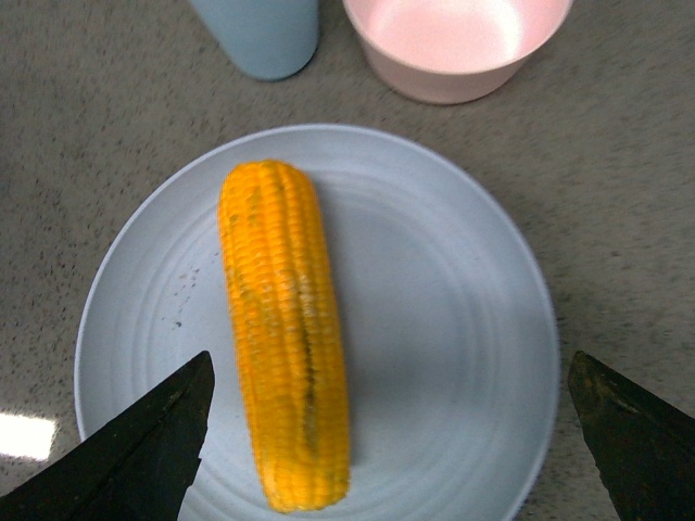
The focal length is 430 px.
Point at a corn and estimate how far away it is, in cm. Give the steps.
Location: (283, 312)
Edges: (236, 342), (338, 328)
Size in the image = √((338 - 236)² + (342 - 328)²) = 103 px
Actual size ≈ 4.3 cm
Distance = focal length × actual size / size in the image = 430 × 4.3 / 103 = 18.0 cm
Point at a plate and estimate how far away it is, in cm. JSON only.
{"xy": [452, 353], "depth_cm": 21.4}
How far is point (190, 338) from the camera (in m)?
0.224
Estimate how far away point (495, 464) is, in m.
0.191
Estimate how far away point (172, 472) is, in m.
0.081
